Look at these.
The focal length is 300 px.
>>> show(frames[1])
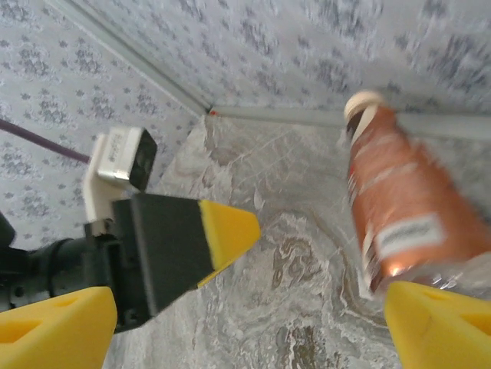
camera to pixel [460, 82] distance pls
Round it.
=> 20 centimetres.
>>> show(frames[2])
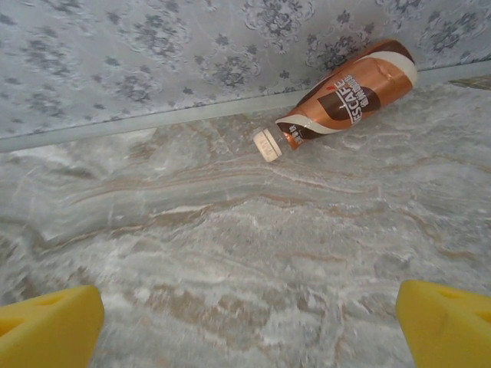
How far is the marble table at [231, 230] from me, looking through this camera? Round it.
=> 31 centimetres.
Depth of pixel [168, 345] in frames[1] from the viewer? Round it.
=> 32 centimetres.
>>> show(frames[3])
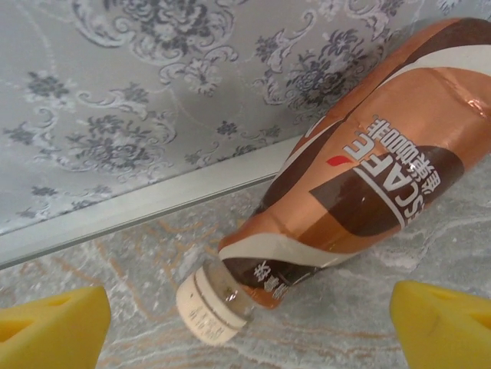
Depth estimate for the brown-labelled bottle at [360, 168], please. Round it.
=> 11 centimetres.
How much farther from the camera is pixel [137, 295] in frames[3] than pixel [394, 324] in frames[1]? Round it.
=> 7 centimetres.
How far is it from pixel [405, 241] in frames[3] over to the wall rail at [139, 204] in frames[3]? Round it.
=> 15 centimetres.
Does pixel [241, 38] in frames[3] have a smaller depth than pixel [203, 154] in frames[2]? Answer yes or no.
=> Yes.
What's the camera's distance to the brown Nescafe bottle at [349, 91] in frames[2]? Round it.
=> 28 centimetres.
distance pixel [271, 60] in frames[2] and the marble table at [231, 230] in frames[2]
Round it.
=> 19 centimetres.
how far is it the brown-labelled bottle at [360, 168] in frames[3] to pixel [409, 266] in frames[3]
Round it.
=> 7 centimetres.
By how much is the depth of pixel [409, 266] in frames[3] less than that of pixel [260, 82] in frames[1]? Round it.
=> 26 centimetres.
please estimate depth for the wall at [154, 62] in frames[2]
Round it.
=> 31 centimetres.
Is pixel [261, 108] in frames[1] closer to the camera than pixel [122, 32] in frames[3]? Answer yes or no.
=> No.
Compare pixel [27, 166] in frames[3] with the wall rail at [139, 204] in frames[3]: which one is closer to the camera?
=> Pixel [27, 166] in frames[3].
